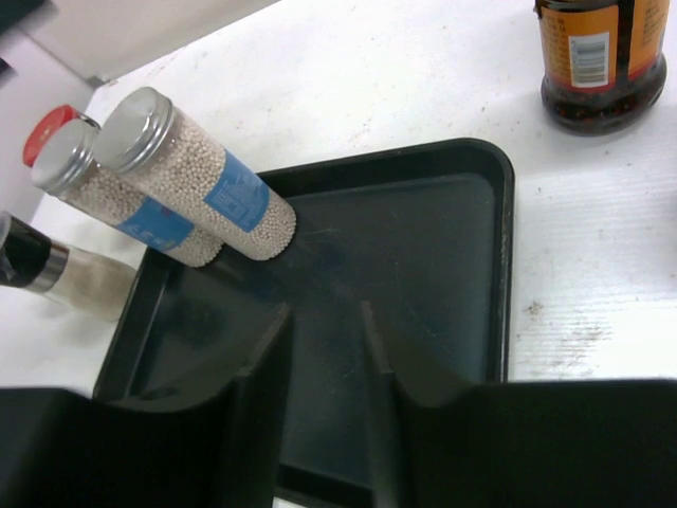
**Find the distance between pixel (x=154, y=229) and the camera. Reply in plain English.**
13.3 inches, roughly.

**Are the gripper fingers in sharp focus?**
No, they're blurry

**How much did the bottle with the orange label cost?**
The photo can't tell me what it cost.

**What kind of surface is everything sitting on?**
A worn, scuffed white surface

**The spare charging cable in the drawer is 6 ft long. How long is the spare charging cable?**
6 ft

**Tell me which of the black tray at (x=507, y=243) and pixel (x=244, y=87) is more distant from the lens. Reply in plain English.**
I think pixel (x=244, y=87).

